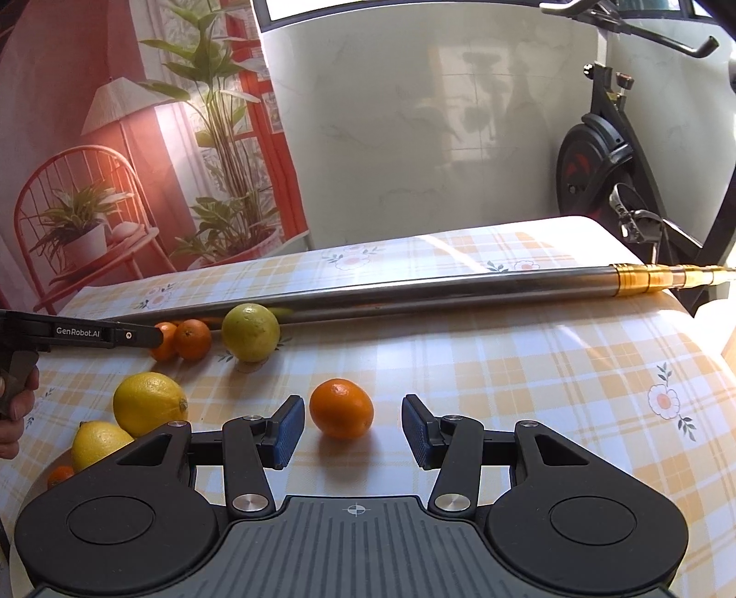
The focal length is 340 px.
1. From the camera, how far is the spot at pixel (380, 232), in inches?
55.7 inches
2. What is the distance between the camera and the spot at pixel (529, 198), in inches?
49.0 inches
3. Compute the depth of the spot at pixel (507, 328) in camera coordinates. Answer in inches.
10.0 inches
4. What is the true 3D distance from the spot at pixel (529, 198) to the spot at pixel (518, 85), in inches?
19.1 inches
